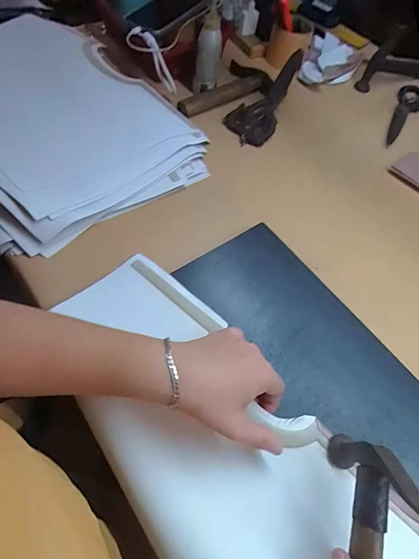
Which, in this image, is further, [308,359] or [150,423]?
[308,359]

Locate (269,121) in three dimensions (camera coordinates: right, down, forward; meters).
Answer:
(0.104, -0.272, 0.586)

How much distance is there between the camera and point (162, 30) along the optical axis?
0.568 meters

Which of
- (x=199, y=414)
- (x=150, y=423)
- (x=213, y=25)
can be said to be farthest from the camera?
(x=213, y=25)

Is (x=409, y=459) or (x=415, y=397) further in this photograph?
(x=415, y=397)

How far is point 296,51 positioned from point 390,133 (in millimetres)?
227

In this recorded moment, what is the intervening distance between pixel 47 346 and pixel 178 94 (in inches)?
19.87

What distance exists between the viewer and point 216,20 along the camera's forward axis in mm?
524

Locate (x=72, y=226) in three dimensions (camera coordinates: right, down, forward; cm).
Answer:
(-17.6, -6.8, 43.6)

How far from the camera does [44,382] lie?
0.277 meters

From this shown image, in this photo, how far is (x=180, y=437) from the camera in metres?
0.319

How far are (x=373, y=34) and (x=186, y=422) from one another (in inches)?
42.58

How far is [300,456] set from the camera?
33.2cm

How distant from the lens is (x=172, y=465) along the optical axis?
318 millimetres

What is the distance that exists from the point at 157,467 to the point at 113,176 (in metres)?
0.367

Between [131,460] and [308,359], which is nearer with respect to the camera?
[131,460]

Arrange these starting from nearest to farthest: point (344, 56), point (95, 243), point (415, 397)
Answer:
point (415, 397), point (95, 243), point (344, 56)

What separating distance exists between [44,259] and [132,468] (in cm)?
26.4

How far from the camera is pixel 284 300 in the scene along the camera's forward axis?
16.59 inches

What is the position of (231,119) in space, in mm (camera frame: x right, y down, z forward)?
(38, -277, 587)

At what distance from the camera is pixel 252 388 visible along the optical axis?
0.961ft

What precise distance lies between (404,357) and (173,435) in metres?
0.302

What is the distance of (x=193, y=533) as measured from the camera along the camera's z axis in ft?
1.016
